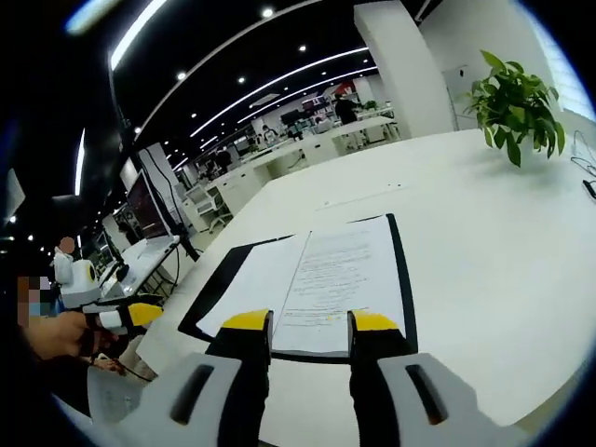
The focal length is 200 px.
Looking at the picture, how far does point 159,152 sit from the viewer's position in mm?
3712

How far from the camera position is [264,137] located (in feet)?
17.78

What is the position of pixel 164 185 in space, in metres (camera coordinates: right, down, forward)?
(-3.331, -1.000, 3.688)

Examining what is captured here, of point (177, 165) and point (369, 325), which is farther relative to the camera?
point (177, 165)

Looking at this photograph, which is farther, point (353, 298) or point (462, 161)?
point (462, 161)

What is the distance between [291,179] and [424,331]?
0.96 m

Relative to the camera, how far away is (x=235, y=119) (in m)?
5.18

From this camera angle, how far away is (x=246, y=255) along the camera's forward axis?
0.52 meters

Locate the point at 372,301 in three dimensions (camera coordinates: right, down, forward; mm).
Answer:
(93, 101, 248)

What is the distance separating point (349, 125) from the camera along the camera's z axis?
281.1 centimetres

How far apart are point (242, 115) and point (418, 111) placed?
5.14 m

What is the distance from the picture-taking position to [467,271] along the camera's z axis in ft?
0.70

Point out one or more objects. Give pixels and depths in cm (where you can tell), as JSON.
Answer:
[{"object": "folder", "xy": [402, 280], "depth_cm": 26.2}, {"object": "potted plant", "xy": [517, 103]}]

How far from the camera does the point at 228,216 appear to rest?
3292 millimetres

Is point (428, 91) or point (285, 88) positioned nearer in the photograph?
point (428, 91)

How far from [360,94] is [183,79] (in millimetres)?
5515

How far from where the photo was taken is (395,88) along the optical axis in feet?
6.22

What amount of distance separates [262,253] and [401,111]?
2697 millimetres
